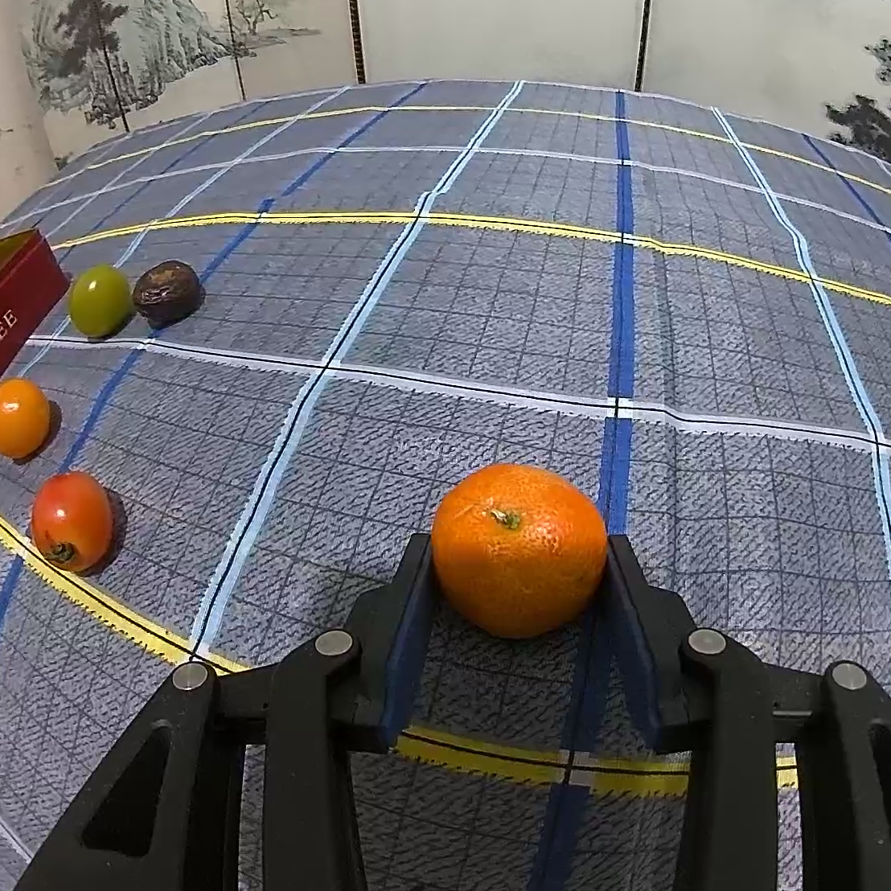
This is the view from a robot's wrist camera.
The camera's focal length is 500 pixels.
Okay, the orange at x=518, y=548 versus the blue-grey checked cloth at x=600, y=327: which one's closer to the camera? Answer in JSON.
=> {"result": "orange"}
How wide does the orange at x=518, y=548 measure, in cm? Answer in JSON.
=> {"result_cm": 3.7}
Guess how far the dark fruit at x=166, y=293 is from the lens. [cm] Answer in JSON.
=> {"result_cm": 17.8}
